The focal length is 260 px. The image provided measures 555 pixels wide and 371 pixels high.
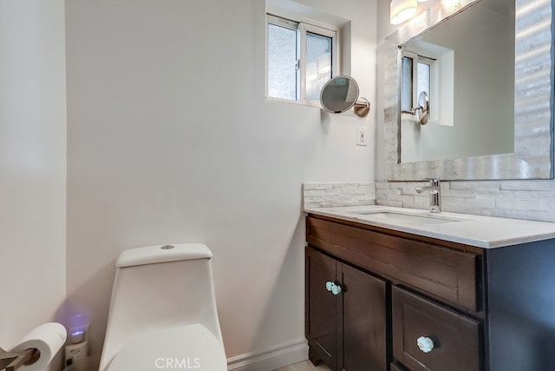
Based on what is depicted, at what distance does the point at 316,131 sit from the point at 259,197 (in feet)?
1.69

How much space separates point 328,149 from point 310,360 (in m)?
1.22

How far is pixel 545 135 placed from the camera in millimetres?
944

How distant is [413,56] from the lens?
1.49 meters

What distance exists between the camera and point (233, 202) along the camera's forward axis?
133 cm

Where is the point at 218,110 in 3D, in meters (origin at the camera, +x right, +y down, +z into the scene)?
(-0.29, -0.37, 1.30)

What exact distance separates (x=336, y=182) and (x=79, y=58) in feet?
4.51

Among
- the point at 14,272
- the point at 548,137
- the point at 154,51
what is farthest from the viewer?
the point at 154,51

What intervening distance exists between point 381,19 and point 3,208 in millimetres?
2034

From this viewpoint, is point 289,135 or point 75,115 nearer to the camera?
point 75,115

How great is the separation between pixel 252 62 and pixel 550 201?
1.38m

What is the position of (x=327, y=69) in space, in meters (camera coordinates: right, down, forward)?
(0.33, -0.77, 1.73)

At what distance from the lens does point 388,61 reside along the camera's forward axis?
1.61m

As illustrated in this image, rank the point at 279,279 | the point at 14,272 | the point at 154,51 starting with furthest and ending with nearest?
the point at 279,279 → the point at 154,51 → the point at 14,272

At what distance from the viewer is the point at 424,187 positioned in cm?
128

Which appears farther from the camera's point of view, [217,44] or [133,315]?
[217,44]

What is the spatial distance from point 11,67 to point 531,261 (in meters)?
1.57

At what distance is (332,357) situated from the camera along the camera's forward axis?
125 cm

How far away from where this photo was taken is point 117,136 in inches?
44.8

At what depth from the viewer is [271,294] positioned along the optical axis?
1432 mm

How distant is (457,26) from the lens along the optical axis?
1.27 metres

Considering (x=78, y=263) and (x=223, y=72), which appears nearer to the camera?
(x=78, y=263)

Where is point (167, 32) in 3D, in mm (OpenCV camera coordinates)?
(-509, -708, 1212)
